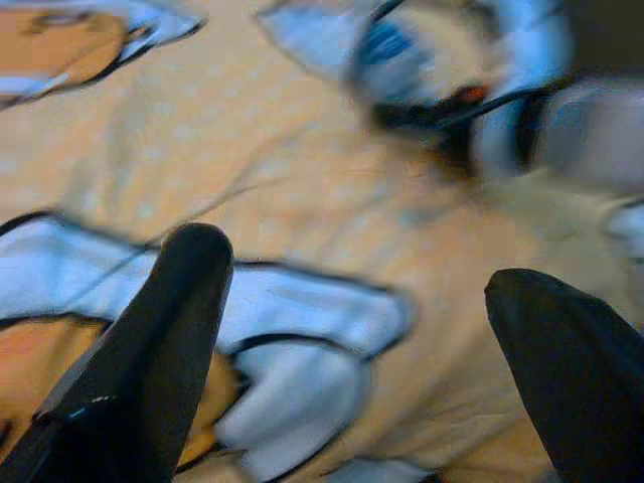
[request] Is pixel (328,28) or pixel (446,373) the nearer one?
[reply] Pixel (446,373).
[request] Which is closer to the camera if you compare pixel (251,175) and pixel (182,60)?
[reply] Pixel (251,175).
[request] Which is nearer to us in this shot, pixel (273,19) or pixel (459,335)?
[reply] Pixel (459,335).
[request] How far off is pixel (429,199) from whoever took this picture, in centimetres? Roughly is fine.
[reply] Approximately 29 cm.
